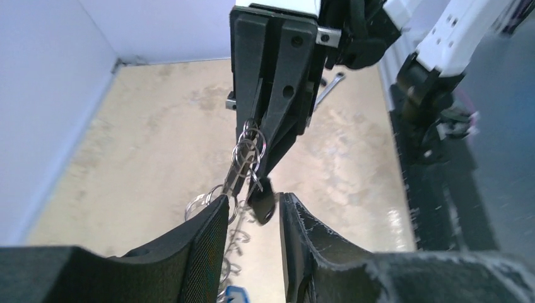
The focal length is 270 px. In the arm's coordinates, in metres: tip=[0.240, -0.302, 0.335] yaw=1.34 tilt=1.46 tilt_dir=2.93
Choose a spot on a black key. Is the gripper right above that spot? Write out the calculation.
Black key: pixel (262, 199)
Where the gripper would land: (299, 291)
Offset right in the picture ≈ -0.006 m
Offset up in the picture ≈ 0.023 m
Picture right, in the arm's axes = (cos(yaw), sin(yaw)) = (cos(1.34), sin(1.34)) = (0.229, 0.973)
Picture up, in the arm's axes = (-sin(yaw), cos(yaw)) = (-0.973, 0.229)
Move = offset right · picture right + offset up · picture up = -0.006 · (0.229, 0.973) + 0.023 · (-0.973, 0.229) = (-0.024, -0.001) m
Target = tip + move = (0.240, -0.302) + (-0.024, -0.001) = (0.216, -0.303) m
Length of the move = √((-0.024)² + (-0.001)²) = 0.024 m
Lined up (within 0.02 m)? 0.024 ≥ 0.02, so no
